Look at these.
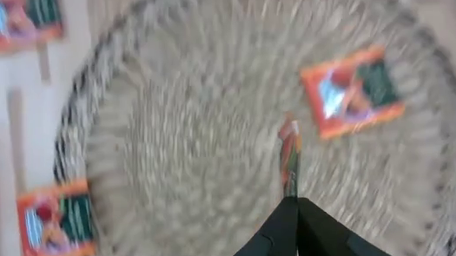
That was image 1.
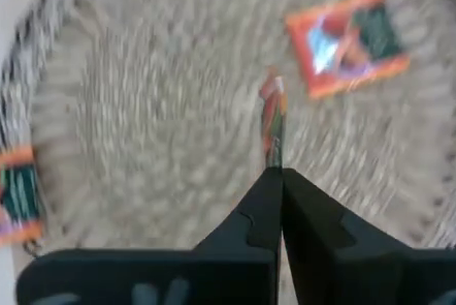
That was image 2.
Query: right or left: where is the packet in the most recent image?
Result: right
